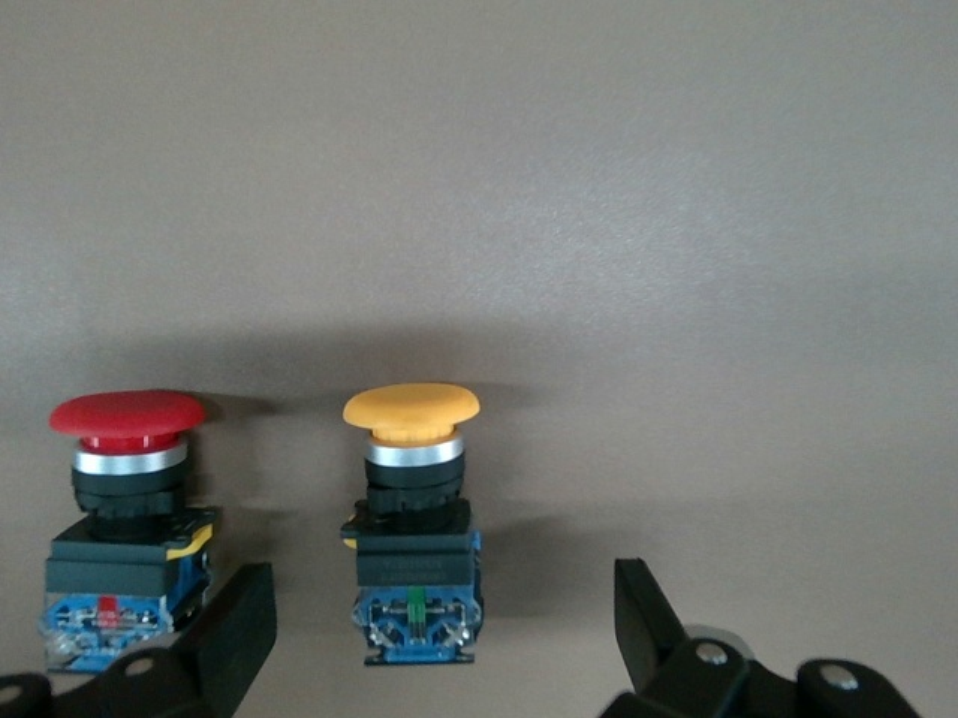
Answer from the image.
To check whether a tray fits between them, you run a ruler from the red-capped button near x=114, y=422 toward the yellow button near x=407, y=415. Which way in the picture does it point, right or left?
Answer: Right
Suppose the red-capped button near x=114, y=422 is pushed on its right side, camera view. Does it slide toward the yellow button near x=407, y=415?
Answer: No
